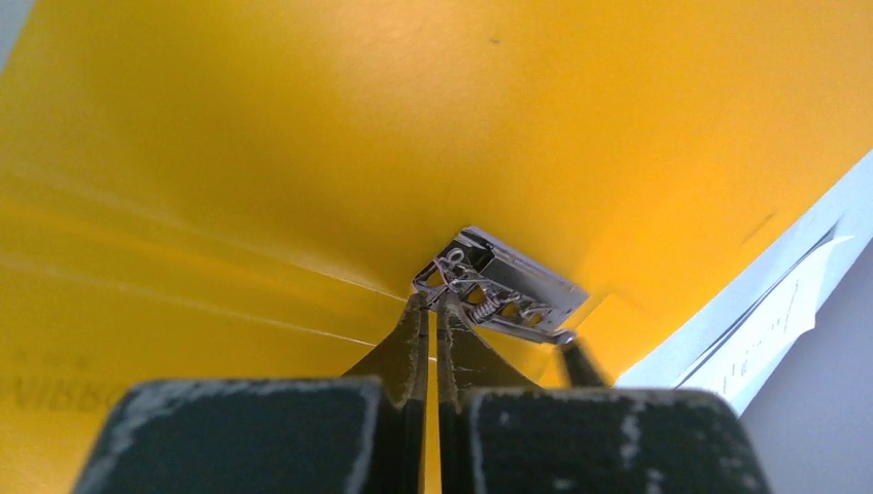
Q1. How far ahead, along the approach direction, is the metal clip near 503,288 from the gripper fingers?
[a] 7.4 cm
[b] 4.3 cm
[c] 1.4 cm
[d] 2.5 cm
A1. [c] 1.4 cm

Q2. How big is the sideways gap from the hand to the metal clip near 503,288, and which way?
[a] 2.6 cm left
[b] 2.6 cm right
A2. [b] 2.6 cm right

